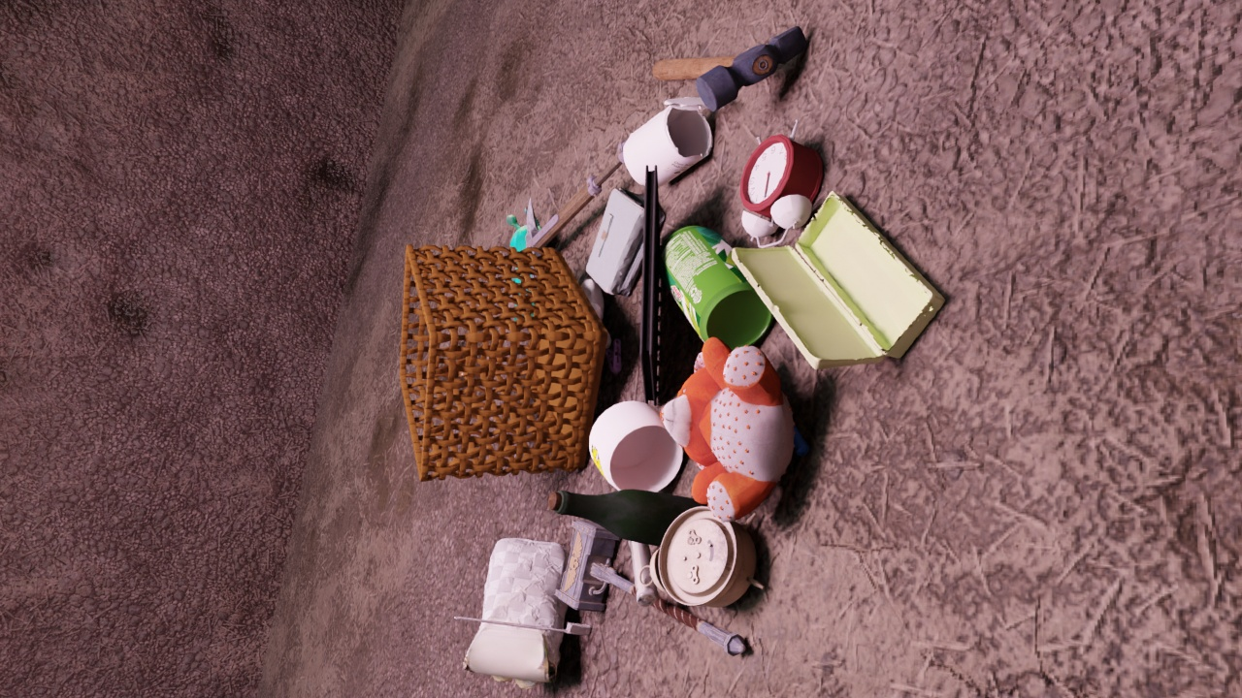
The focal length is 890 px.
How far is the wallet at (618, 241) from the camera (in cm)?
119.5
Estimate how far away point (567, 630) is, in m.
1.021
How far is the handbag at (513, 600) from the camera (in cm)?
111.8
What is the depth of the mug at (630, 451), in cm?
99.6
